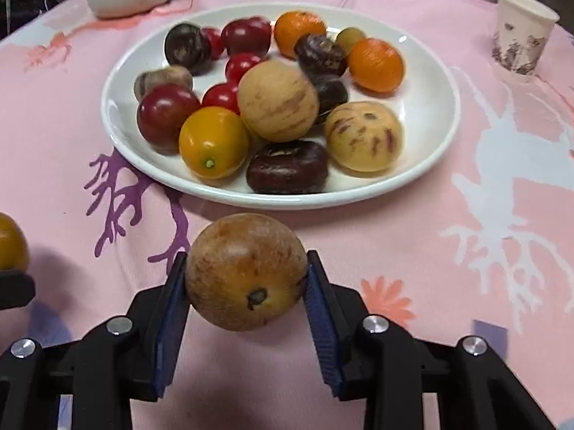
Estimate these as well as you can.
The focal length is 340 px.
Prompt: I want to know how far the brown fruit @ 246,264 is from the camera. Answer in cm. Reply in plain English.
Response: From where the picture was taken, the brown fruit @ 246,264 is about 9.9 cm away.

Prompt: how wide would u say the brown fruit @ 246,264 is
Answer in cm. Reply in plain English.
Response: The true width of the brown fruit @ 246,264 is 3.9 cm.

Prompt: What's the 3D distance the brown fruit @ 246,264 to the white plate @ 426,99? Answer in cm. Reply in plain English.
Response: The real-world distance between the brown fruit @ 246,264 and the white plate @ 426,99 is approximately 19.7 cm.

Prompt: In this image, which is closer: the yellow fruit @ 365,134 or the paper cup @ 522,54? Reply in plain English.
Response: Of the yellow fruit @ 365,134 and the paper cup @ 522,54, the camera is closer to the yellow fruit.

